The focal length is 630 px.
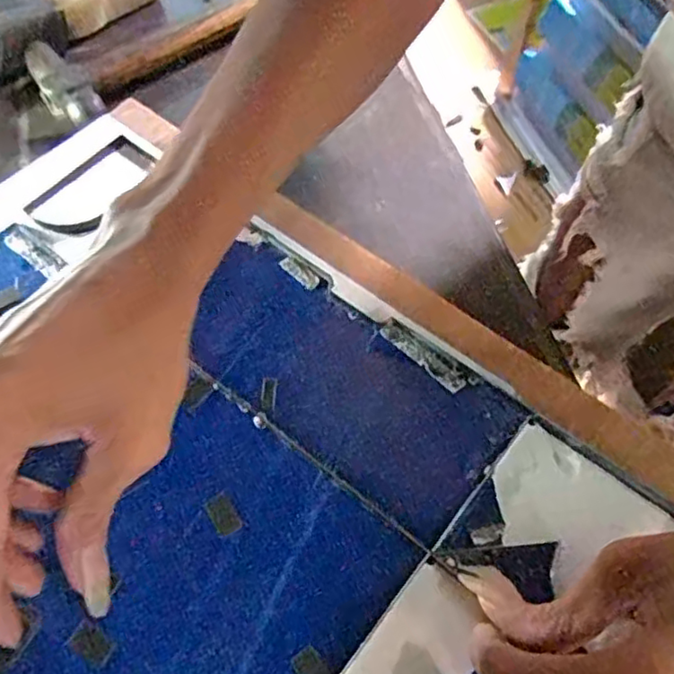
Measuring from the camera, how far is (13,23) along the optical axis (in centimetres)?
41.6

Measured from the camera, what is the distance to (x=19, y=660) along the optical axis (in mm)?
232

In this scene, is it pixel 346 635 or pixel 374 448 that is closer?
pixel 346 635

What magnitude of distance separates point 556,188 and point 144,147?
3.447 ft

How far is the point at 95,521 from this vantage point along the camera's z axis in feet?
0.751

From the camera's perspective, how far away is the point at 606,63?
1.175m

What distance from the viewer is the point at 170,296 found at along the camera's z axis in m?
0.227

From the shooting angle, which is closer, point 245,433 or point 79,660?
point 79,660

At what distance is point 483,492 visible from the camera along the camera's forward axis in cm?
27.3

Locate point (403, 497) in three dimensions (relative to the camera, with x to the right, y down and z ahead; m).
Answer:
(0.029, 0.069, 0.272)

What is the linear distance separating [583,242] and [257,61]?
0.420 meters

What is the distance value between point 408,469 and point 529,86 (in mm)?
1213

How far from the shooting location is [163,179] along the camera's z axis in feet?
0.784

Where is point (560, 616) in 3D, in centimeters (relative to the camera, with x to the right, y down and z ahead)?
(7.8, 9.7, 22.1)

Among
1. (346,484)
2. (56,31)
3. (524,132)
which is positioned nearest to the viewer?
(346,484)

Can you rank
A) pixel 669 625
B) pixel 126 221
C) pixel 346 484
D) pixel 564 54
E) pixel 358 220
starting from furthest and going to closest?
pixel 564 54 > pixel 358 220 > pixel 346 484 > pixel 126 221 > pixel 669 625

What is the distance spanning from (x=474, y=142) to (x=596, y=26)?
0.288m

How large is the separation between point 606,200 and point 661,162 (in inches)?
2.28

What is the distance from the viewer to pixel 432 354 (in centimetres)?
30.6

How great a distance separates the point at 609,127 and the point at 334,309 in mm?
400

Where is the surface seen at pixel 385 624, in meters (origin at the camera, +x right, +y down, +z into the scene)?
(0.019, 0.111, 0.243)

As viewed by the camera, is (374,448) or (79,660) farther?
(374,448)

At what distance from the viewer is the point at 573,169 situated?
123.3 centimetres
